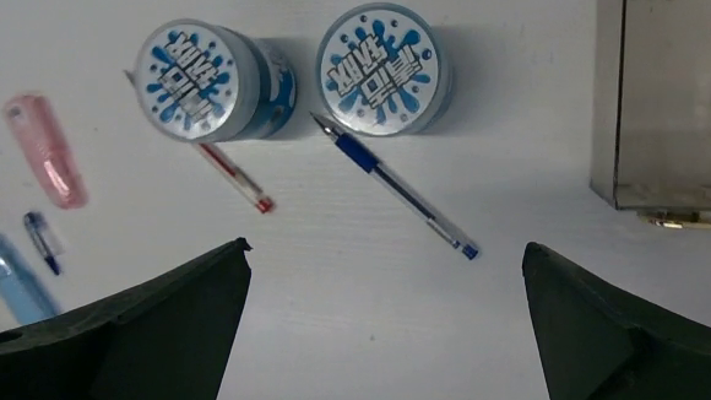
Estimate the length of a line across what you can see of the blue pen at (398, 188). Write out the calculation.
True span ~ 13.6 cm
Endpoints: (312, 113), (476, 255)
Apparent span = sqrt((476 - 312)**2 + (255 - 113)**2) = 217 px
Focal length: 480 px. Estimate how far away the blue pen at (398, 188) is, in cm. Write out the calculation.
Depth = focal length * true span / apparent span = 480 * 13.6 / 217 = 30.1 cm
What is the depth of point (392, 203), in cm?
30.8
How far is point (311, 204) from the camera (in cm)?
31.7
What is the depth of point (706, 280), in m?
0.281
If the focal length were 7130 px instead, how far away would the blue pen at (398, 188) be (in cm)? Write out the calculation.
Depth = focal length * true span / apparent span = 7130 * 13.6 / 217 = 446.9 cm
